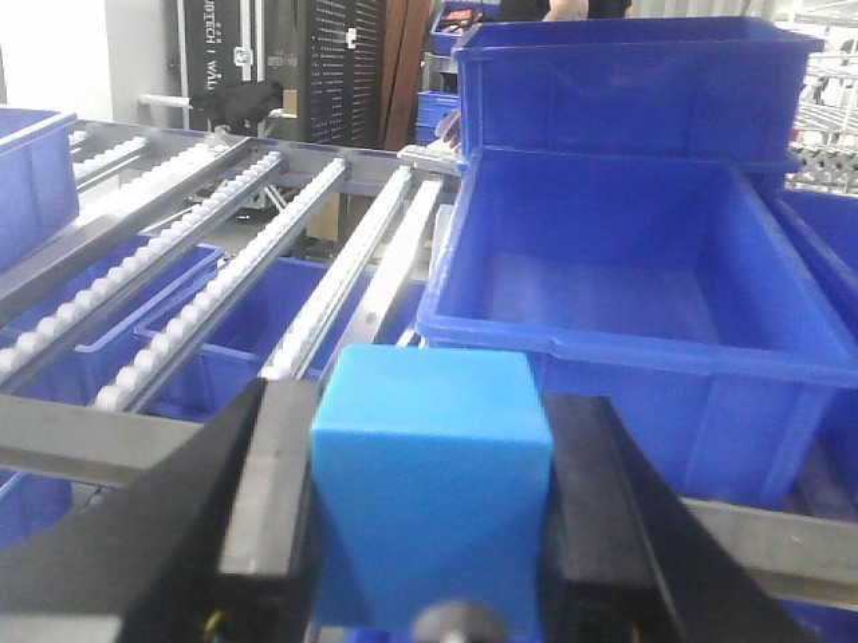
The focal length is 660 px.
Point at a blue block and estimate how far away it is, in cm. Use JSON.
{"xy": [433, 438], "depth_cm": 8.9}
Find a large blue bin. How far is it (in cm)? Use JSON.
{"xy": [701, 87], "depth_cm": 83.1}
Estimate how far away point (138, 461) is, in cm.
58.9
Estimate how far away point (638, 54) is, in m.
0.82
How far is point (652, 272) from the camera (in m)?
0.94
